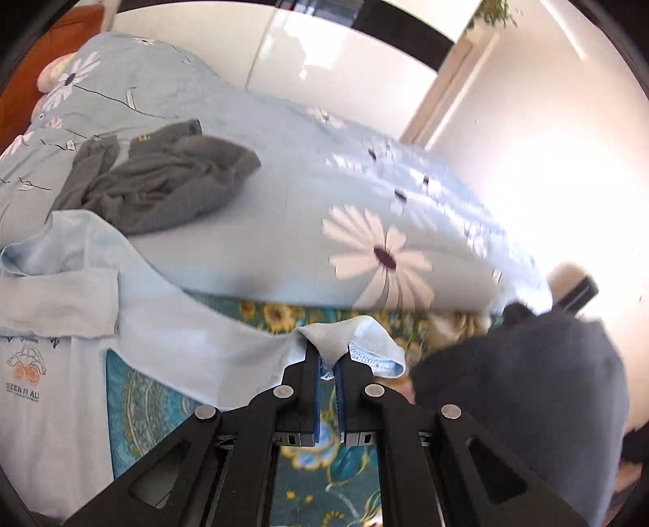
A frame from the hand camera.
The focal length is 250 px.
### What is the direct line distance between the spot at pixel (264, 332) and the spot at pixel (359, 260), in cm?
17.0 cm

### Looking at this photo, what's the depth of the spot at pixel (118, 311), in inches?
8.9 in

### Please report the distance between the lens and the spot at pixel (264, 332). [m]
0.300 m

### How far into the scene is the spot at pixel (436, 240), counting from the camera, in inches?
19.3 in

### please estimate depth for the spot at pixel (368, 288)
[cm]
35.7 cm

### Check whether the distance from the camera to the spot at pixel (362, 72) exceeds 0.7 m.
yes

